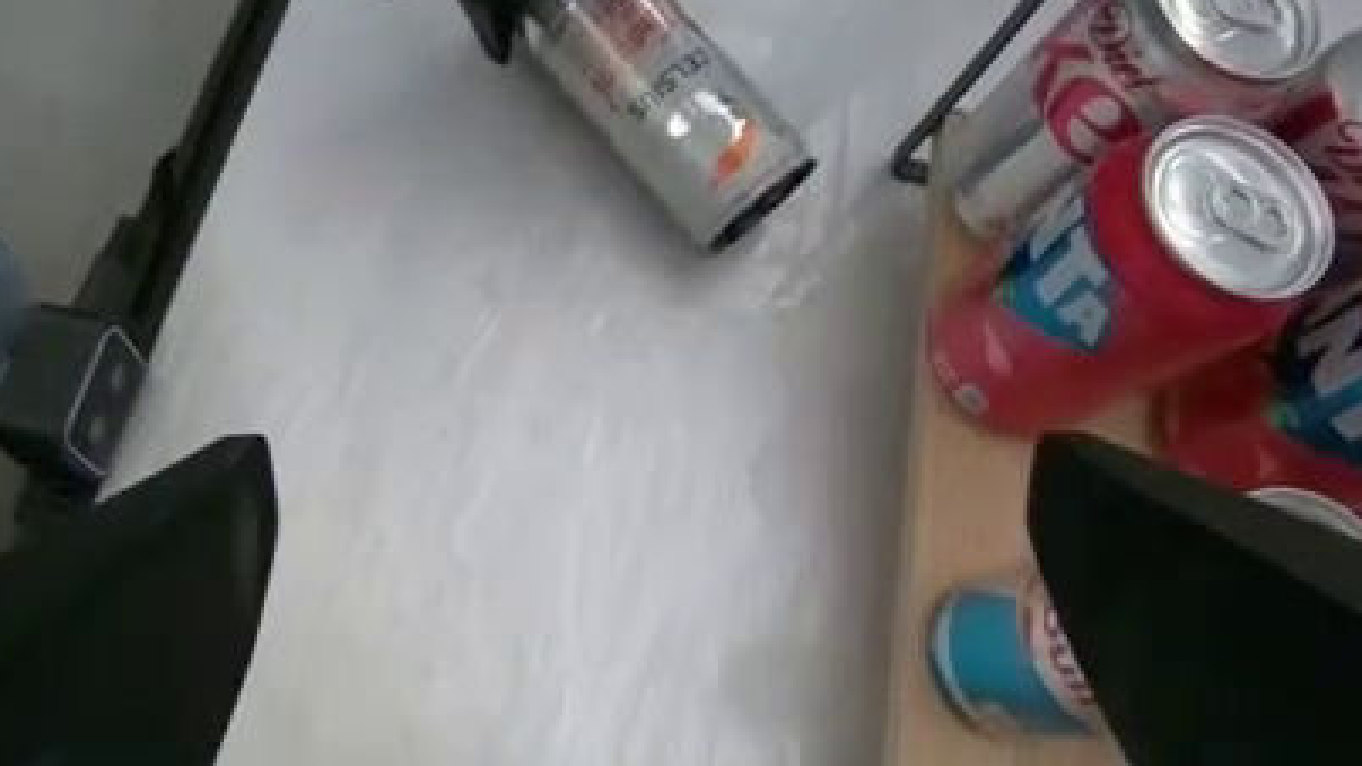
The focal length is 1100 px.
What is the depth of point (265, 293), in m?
0.410
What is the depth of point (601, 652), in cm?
38.0
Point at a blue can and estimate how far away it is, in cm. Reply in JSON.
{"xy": [1011, 682], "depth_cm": 30.8}
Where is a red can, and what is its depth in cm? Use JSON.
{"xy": [1170, 255], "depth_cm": 27.8}
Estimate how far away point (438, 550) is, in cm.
38.5
